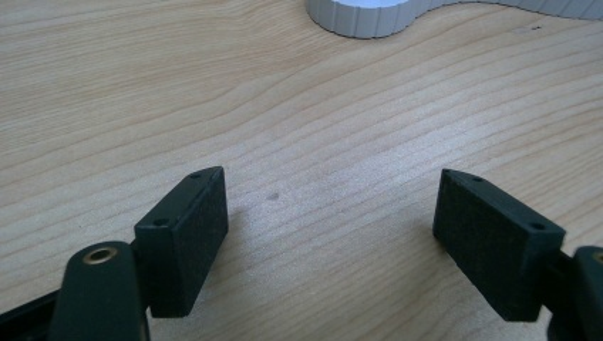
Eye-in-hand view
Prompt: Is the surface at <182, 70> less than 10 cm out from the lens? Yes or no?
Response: No.

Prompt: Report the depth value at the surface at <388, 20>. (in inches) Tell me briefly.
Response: In camera coordinates, the surface at <388, 20> has a depth of 8.9 in.

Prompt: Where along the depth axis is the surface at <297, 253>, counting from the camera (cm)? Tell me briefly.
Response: From the viewpoint of this photo, the surface at <297, 253> is 14.6 cm away.

